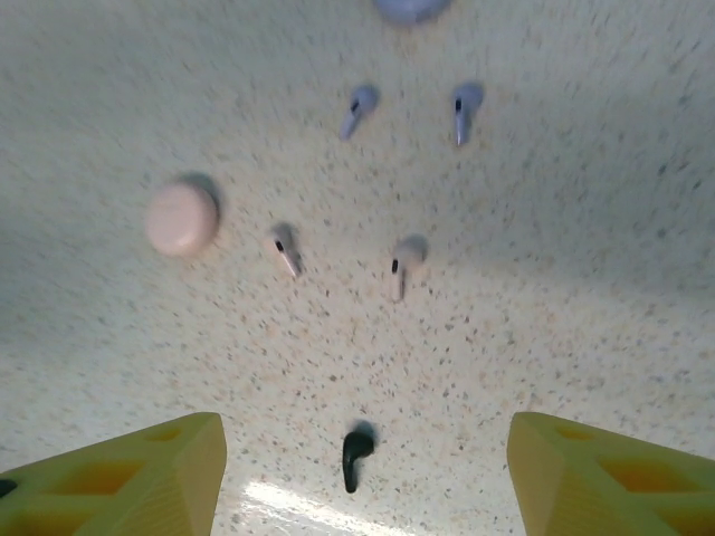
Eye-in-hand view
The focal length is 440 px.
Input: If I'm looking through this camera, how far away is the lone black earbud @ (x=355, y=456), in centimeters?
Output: about 22.6 centimeters
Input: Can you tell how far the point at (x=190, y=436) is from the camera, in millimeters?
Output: about 79 millimeters
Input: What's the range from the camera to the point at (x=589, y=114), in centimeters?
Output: about 22.5 centimeters
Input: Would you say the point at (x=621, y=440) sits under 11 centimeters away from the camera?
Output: yes
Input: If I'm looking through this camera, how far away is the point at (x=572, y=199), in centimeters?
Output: about 22.2 centimeters
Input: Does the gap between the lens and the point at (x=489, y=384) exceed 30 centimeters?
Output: no
